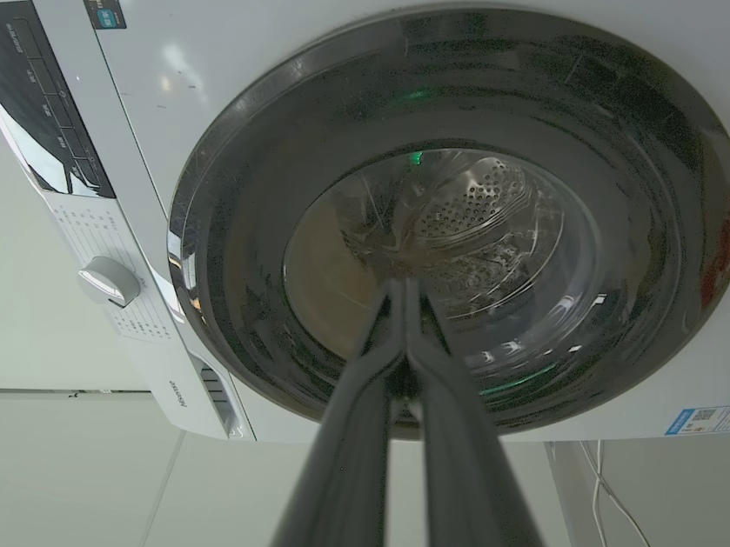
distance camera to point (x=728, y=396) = 519 mm
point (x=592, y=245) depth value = 366 mm
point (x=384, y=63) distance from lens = 277 mm
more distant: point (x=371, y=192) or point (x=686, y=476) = point (x=686, y=476)
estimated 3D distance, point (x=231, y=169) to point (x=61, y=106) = 175 mm
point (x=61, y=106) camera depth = 372 mm
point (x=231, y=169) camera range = 324 mm
